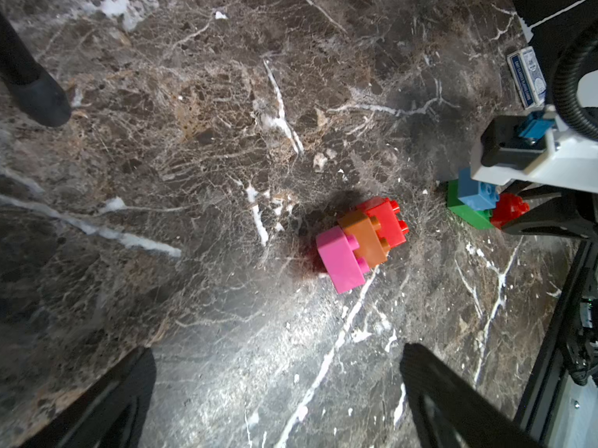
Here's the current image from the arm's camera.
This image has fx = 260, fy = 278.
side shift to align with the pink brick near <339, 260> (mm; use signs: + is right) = 41
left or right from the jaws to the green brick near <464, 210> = right
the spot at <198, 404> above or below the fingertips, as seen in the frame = below
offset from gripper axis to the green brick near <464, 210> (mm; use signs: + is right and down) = [205, 43]
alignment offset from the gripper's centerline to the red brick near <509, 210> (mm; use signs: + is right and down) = [251, 41]
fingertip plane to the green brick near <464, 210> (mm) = 189
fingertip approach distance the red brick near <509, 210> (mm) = 185
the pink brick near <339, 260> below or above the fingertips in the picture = above
